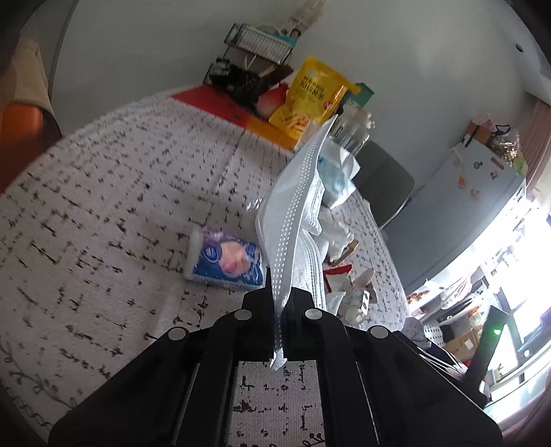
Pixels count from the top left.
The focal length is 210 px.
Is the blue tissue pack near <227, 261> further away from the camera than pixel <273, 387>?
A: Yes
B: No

A

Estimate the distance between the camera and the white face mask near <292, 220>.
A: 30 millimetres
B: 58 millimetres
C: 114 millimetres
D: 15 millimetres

C

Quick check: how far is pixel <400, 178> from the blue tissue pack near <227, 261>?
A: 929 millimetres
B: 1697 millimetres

A

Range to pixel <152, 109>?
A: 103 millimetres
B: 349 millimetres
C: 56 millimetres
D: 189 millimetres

B

